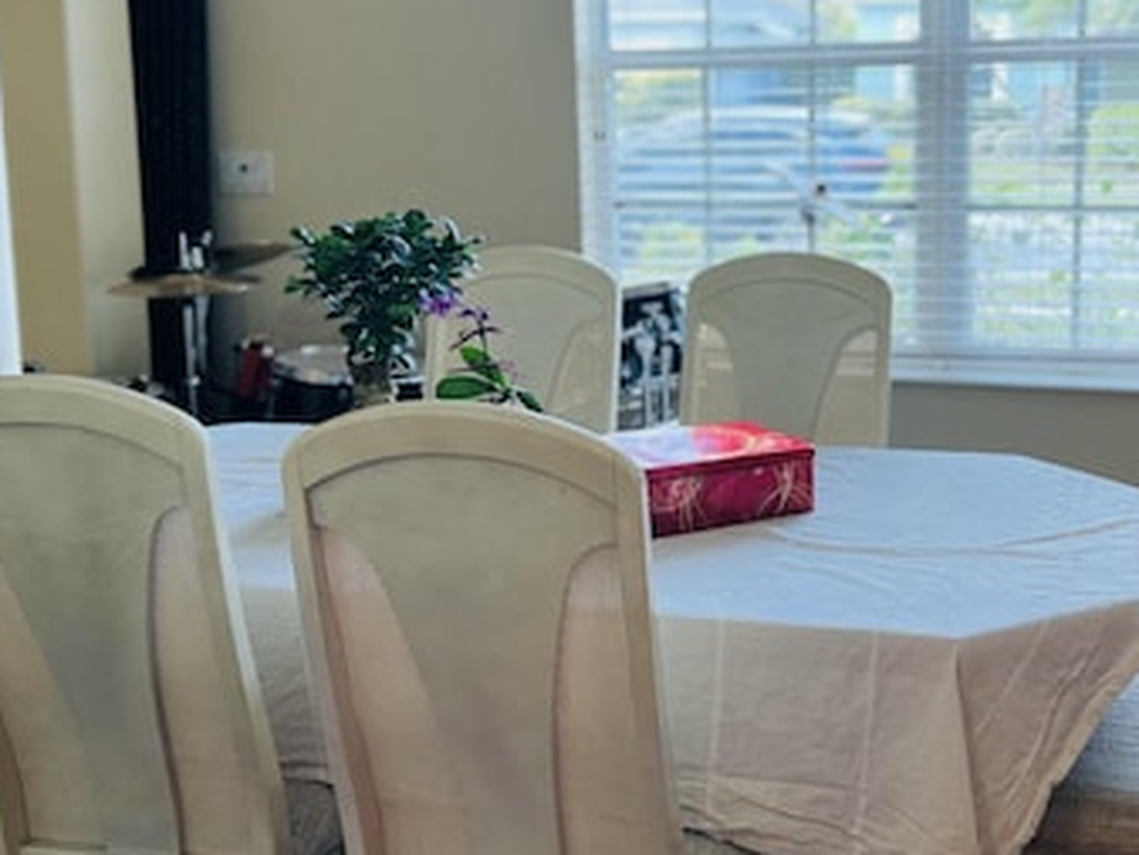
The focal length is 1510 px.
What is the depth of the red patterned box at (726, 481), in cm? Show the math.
Edges: (644, 483), (815, 458)
Actual size ≈ 23.9 cm
Size in the image = √((815 − 644)² + (483 − 458)²) = 173 px
Depth = focal length × actual size ÷ size in the image = 1510 × 23.9 ÷ 173 = 208.6 cm
